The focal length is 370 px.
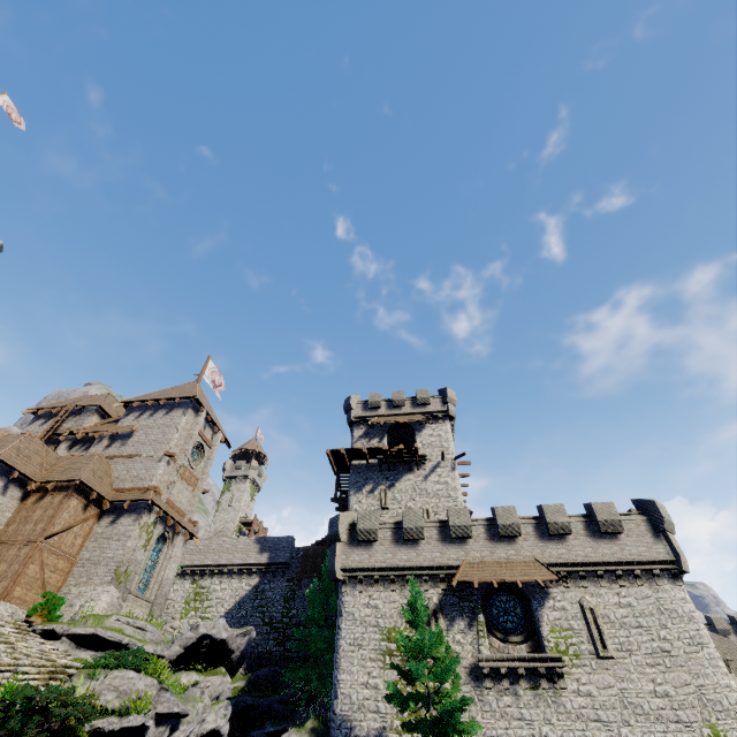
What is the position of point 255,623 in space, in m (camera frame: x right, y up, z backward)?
(-10.34, -23.25, -33.59)

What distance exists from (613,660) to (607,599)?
2.82 meters

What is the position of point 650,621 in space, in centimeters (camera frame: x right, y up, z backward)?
(1504, -1350, -1969)

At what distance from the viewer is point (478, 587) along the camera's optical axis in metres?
21.8

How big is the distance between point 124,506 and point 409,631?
19597mm

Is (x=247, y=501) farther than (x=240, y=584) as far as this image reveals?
Yes

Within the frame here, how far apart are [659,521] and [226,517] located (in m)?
63.4

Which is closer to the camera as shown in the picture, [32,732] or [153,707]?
[32,732]

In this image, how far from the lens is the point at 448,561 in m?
22.7

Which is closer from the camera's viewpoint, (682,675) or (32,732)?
(32,732)

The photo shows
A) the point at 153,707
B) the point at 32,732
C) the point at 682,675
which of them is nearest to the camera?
the point at 32,732

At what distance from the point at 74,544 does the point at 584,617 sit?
99.0 feet

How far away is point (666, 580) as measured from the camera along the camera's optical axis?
68.4 ft

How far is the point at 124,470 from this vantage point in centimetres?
2720

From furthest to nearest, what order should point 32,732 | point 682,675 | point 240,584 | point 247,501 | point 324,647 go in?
point 247,501 > point 240,584 > point 324,647 > point 682,675 > point 32,732

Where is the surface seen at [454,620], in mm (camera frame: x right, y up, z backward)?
(4860, -14254, -20875)

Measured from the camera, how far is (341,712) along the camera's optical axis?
18781 millimetres

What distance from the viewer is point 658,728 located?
1697 cm

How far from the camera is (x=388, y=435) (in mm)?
37844

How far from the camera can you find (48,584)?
68.8 ft

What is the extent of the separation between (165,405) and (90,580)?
13.4m

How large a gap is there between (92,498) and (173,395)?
34.1 ft

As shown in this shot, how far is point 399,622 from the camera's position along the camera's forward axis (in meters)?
21.1
